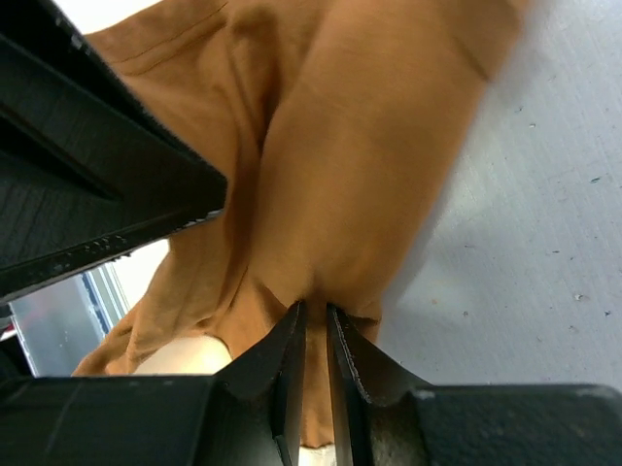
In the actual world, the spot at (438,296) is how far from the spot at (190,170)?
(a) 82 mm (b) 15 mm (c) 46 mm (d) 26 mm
a
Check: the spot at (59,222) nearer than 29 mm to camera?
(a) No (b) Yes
a
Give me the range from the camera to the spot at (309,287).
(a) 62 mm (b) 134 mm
b
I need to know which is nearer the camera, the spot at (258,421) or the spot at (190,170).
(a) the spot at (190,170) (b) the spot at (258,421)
b
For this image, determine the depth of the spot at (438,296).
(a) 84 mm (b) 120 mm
b
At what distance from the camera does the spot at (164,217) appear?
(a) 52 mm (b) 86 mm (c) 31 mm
b
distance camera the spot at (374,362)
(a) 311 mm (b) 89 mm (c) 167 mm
b
